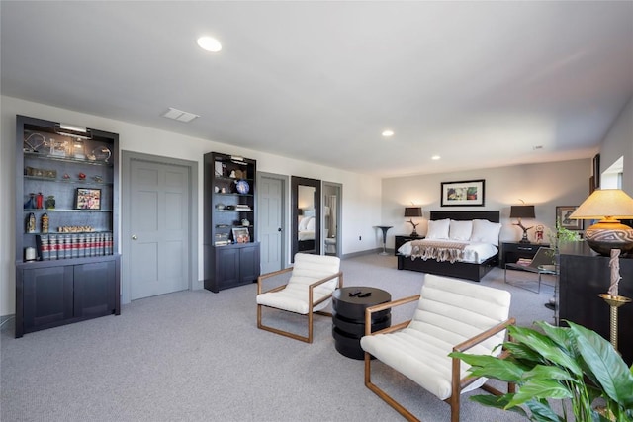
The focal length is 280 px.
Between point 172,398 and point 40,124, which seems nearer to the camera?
point 172,398

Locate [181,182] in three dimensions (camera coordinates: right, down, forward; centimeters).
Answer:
(-224, -48, 467)

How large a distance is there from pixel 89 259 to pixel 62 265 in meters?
0.24

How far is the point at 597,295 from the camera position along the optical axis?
2160mm

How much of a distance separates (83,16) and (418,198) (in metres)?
8.26

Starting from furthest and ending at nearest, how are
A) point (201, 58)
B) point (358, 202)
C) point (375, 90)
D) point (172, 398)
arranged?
point (358, 202) > point (375, 90) > point (201, 58) > point (172, 398)

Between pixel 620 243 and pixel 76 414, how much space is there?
396 centimetres

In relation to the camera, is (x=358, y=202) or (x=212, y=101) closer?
(x=212, y=101)

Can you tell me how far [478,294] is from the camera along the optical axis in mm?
2090

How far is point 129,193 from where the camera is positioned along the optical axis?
13.3ft

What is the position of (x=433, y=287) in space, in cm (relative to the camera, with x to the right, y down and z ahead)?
(99, 64, 238)

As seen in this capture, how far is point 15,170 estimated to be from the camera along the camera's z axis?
3.11 meters

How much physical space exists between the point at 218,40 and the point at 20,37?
4.73ft

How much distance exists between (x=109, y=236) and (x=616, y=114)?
21.5ft

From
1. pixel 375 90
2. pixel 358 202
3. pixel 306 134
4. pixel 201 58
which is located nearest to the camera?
pixel 201 58

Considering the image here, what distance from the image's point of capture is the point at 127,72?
2.58 metres

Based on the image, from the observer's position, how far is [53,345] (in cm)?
276

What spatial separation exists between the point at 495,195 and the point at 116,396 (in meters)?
8.22

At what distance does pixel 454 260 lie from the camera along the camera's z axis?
5.68 metres

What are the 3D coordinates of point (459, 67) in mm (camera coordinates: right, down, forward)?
(1227, -1231, 2418)

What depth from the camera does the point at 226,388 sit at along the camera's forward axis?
2.11 m

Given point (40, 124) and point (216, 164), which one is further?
point (216, 164)

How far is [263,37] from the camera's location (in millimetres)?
2041
